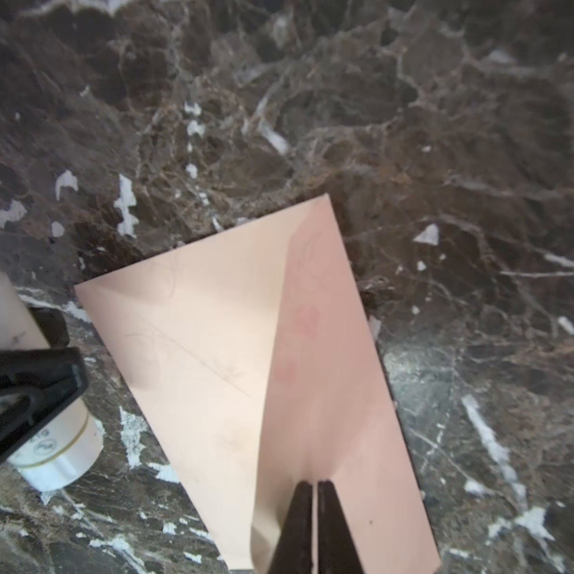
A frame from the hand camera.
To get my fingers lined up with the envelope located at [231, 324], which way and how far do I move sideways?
left by 2.9 centimeters
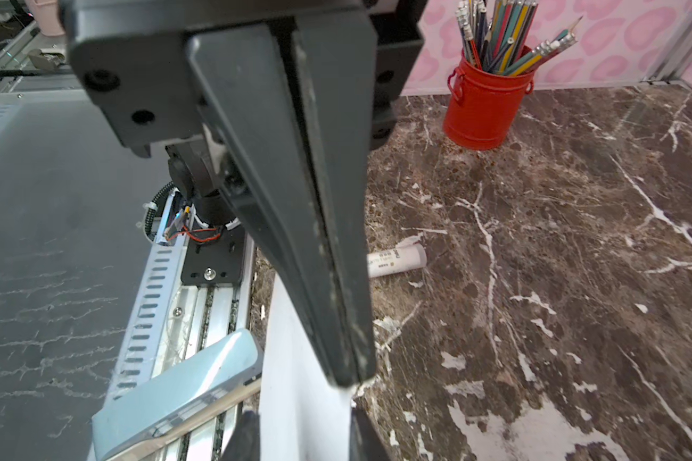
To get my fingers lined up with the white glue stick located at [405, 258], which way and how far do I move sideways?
right by 11.9 centimeters
